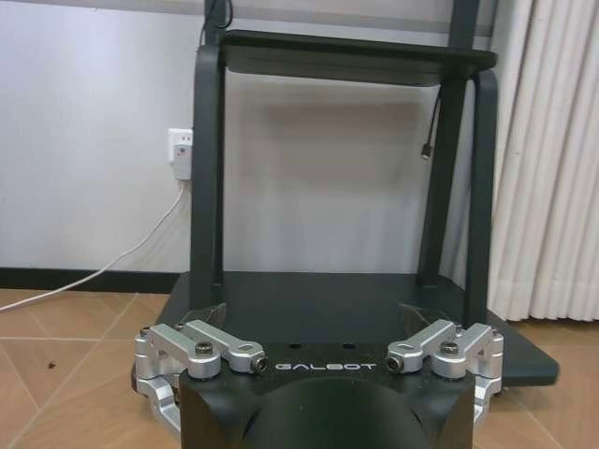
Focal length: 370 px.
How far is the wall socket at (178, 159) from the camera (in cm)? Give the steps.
Real size: about 12.1 cm
Edges: (178, 179), (180, 129)
Size in the image = sqrt((180 - 178)^2 + (179 - 129)^2) = 50 px
Depth = focal length * real size / size in the image = 370 * 12.1 / 50 = 89.5 cm
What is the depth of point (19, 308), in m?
0.868
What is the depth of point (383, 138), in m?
0.922
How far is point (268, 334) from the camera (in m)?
0.660
